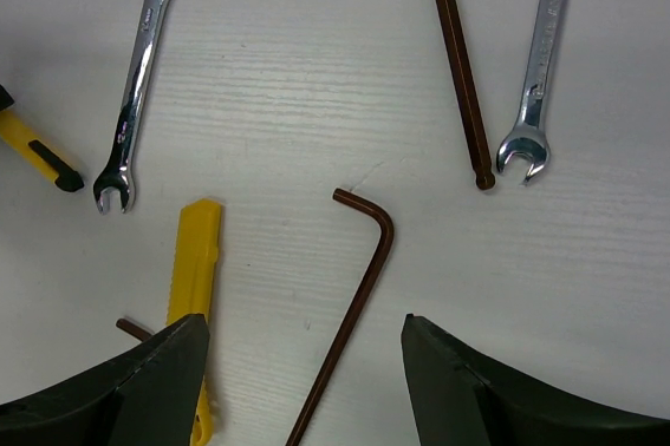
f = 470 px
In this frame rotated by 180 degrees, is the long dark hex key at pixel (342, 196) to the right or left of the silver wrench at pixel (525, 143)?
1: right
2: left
1
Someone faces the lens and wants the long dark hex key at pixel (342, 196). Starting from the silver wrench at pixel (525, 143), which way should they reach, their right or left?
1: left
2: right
2
